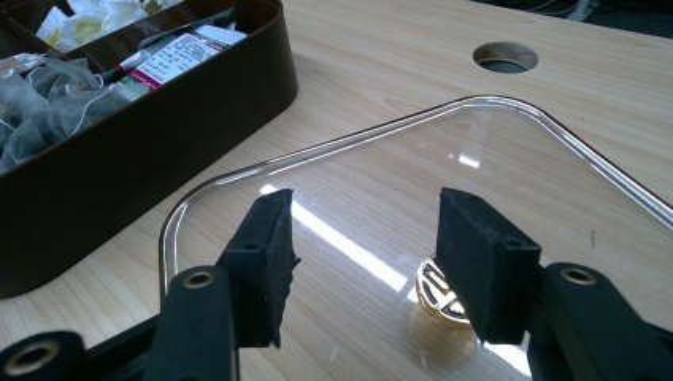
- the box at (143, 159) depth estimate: 19 centimeters.
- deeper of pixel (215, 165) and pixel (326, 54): Pixel (326, 54).
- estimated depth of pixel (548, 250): 17 centimeters.
